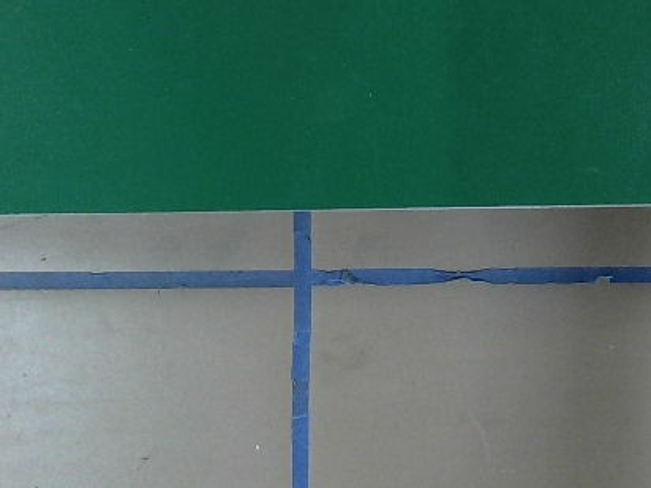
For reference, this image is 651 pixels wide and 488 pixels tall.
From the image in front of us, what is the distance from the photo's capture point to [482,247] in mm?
427

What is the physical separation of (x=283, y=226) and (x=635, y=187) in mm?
182

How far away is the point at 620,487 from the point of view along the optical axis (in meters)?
0.46

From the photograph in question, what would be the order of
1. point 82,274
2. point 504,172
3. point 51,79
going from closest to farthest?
point 51,79 < point 504,172 < point 82,274

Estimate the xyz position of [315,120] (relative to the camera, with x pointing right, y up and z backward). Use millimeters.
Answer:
(-5, 56, -336)

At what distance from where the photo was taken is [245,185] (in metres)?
0.34

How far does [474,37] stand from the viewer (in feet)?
1.11

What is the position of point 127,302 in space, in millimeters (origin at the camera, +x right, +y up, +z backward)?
(-113, -33, -412)

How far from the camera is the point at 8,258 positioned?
40.1cm

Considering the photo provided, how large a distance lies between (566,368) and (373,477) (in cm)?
13.4

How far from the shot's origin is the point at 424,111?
1.118ft

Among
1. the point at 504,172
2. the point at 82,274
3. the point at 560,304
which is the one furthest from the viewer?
the point at 560,304

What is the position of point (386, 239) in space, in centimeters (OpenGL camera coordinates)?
(3.5, 0.3, -42.1)

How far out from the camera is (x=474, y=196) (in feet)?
1.15

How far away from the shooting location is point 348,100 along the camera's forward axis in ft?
1.10

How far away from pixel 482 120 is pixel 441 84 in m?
0.03

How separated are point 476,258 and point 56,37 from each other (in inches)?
9.99

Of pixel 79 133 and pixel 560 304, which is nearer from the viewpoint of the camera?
pixel 79 133

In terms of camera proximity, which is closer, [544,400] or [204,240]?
[204,240]

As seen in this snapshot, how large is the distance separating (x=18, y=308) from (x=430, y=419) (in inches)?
9.86

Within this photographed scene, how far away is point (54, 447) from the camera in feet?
1.39

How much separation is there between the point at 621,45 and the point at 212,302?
0.812ft

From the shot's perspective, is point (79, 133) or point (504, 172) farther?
point (504, 172)
